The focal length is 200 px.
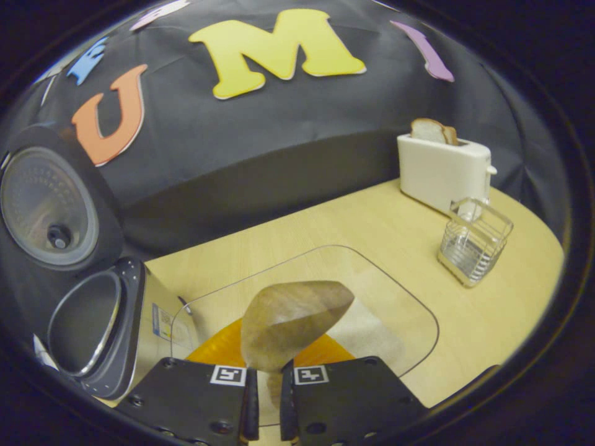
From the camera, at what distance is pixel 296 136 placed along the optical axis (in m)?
0.420

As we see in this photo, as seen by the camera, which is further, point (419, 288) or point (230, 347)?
point (419, 288)

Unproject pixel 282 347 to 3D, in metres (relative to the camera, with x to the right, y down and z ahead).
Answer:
(-0.004, 0.057, 0.069)

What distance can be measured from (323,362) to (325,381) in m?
0.020

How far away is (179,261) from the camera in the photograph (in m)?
0.427

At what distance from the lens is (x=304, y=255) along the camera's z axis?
0.357m

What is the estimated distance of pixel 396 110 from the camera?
0.402 metres

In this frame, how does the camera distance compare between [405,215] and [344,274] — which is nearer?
[344,274]

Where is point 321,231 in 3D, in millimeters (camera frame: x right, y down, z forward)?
(50, 18, 409)

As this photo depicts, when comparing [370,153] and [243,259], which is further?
[370,153]

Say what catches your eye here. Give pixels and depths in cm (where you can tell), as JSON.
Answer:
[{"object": "spoon", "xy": [287, 322], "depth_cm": 6.7}, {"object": "cooker", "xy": [94, 325]}, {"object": "glass bowl", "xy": [423, 310]}, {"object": "holder", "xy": [473, 241]}]

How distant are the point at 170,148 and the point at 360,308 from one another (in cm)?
50.4

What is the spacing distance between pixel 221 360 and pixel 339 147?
0.487 m

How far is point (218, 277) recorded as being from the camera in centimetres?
34.6

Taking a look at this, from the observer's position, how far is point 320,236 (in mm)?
394

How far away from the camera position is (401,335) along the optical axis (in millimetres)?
186

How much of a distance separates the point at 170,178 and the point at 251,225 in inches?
9.87

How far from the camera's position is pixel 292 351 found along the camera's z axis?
70mm
